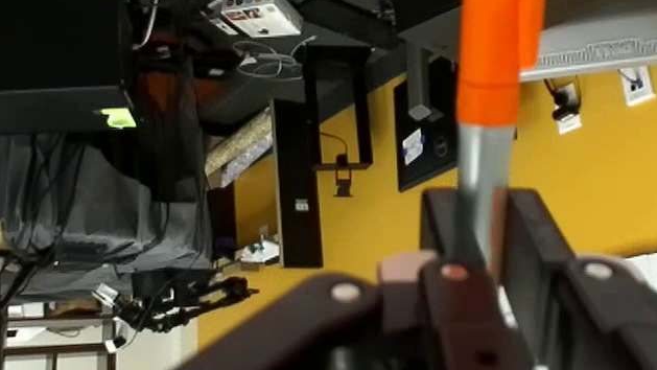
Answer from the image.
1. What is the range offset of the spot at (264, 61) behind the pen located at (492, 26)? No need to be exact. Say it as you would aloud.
two hundred forty-five centimetres
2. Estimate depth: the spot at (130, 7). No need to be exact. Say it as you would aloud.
one hundred fifty-seven centimetres
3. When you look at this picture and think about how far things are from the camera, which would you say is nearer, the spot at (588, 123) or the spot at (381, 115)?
the spot at (588, 123)
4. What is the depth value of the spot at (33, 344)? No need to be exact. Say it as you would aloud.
two hundred twenty-nine centimetres
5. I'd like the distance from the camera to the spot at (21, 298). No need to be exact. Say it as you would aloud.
two hundred forty-one centimetres
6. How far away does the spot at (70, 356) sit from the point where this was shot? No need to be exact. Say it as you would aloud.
two hundred thirty-one centimetres
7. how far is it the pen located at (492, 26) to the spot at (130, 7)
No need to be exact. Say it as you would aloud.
one hundred fifty-three centimetres
